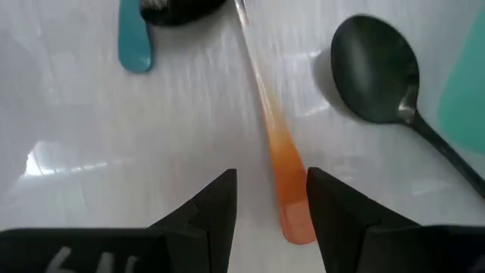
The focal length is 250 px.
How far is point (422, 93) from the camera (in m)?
0.119
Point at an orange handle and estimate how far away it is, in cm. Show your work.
Position in the image: (288, 186)
Edges: (271, 156), (298, 151)
Apparent span = sqrt((298 - 271)^2 + (156 - 151)^2) = 27 px
True span ≈ 1.4 cm
Distance from the camera = focal length * true span / apparent span = 250 * 1.4 / 27 = 13.0 cm
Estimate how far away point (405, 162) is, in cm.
12.1
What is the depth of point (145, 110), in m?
0.129
